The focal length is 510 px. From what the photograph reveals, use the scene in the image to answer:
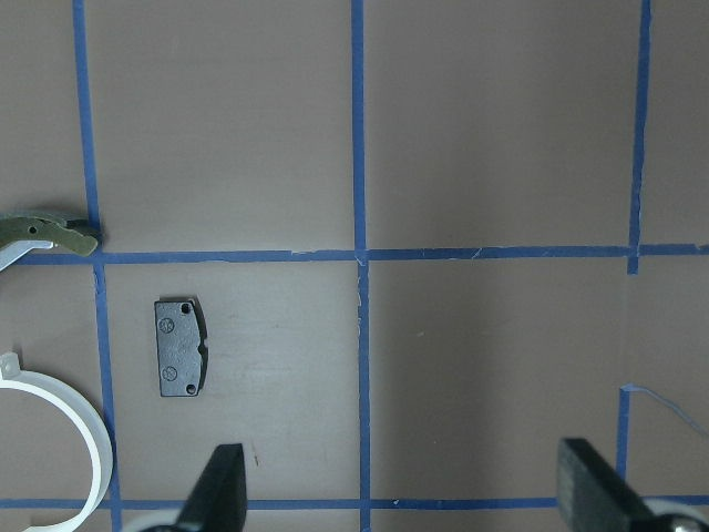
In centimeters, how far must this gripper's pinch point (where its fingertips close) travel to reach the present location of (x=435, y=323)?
31.4

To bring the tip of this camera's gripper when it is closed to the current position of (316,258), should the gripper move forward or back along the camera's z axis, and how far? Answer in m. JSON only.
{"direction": "forward", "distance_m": 0.303}

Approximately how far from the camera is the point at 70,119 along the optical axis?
45.1 cm

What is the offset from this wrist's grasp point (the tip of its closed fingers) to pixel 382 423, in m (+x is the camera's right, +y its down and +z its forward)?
(0.011, 0.088, 0.321)

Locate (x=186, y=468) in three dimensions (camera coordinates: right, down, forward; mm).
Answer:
(-163, 191, 490)

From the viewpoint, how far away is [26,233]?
0.445 metres

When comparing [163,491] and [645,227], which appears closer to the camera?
[645,227]

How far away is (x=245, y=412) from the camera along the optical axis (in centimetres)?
48.2

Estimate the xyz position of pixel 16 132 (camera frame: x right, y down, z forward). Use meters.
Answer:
(-0.302, -0.120, 0.453)

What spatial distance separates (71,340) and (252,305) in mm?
172

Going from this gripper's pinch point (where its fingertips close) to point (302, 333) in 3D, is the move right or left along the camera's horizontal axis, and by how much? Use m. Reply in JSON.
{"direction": "left", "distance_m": 0.062}

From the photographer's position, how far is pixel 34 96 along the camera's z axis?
44.8 cm

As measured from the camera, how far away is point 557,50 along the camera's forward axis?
43.7 centimetres

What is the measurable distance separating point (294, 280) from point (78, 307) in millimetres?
201

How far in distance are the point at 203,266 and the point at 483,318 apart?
25.9cm

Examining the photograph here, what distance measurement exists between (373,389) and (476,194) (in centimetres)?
20.1

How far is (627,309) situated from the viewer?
464mm

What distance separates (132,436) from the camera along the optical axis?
48.6cm

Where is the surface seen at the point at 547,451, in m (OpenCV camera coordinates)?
(0.179, 0.172, 0.482)

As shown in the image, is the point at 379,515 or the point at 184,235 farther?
the point at 379,515

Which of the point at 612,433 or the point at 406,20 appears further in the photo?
the point at 612,433

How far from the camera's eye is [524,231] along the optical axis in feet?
1.498

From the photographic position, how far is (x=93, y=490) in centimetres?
46.8

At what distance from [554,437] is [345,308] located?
0.755ft

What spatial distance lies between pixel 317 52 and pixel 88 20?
0.654ft
